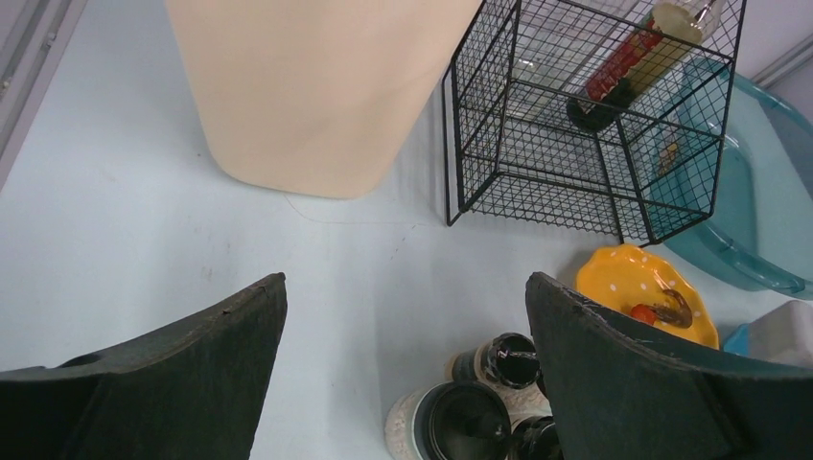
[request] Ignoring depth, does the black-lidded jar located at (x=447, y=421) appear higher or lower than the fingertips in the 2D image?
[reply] The black-lidded jar located at (x=447, y=421) is lower in the 2D image.
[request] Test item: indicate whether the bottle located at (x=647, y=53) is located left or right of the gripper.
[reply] I'm going with right.
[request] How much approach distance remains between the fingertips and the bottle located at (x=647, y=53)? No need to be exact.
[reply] Something like 0.34 m.
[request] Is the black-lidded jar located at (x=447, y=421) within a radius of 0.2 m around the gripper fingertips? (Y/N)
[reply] Y
